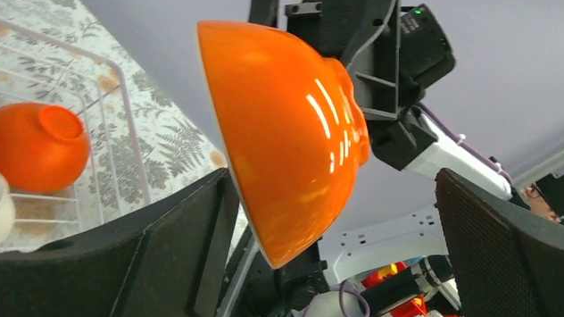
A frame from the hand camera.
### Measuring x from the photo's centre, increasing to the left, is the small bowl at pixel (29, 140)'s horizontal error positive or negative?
positive

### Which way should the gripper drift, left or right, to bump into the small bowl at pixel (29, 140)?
left

